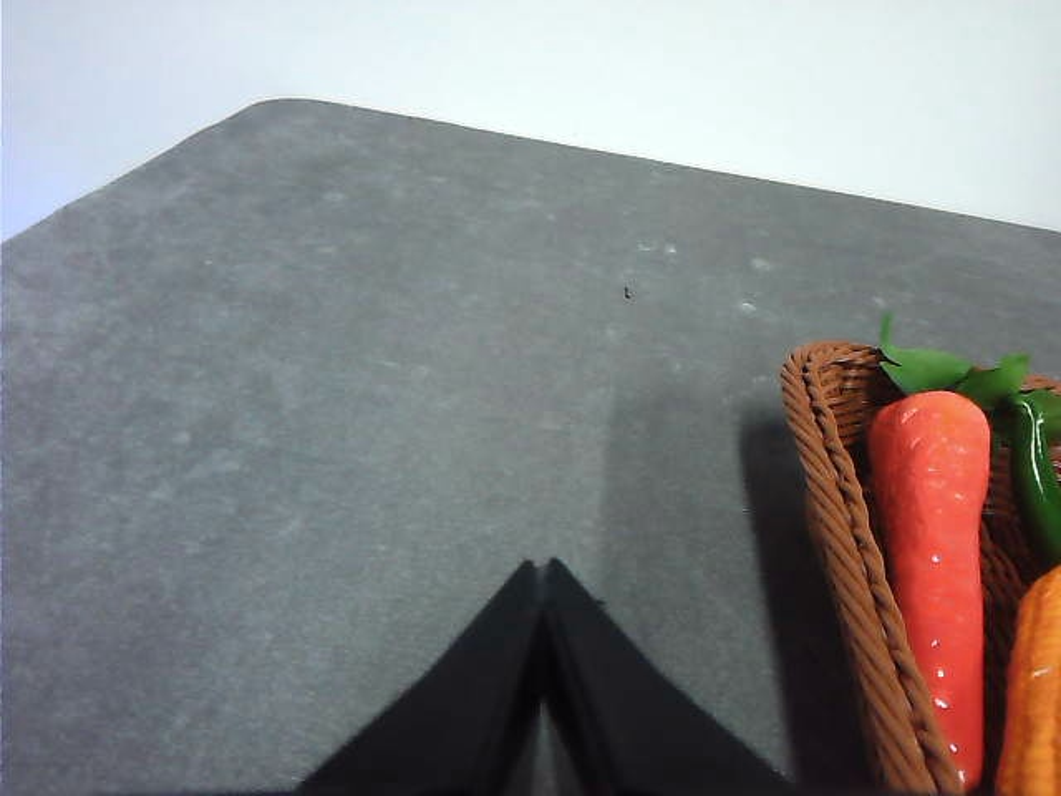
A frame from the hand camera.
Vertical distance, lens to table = 21 centimetres
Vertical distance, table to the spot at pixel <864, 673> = 6 centimetres
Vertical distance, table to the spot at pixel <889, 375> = 7 centimetres
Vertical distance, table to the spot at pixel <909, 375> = 7 centimetres
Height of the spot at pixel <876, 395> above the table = 5 centimetres
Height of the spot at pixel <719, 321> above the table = 0 centimetres
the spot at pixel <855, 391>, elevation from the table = 5 centimetres
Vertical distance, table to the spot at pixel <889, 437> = 6 centimetres
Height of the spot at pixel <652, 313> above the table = 0 centimetres
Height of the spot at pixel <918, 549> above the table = 5 centimetres
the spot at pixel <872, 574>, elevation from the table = 7 centimetres
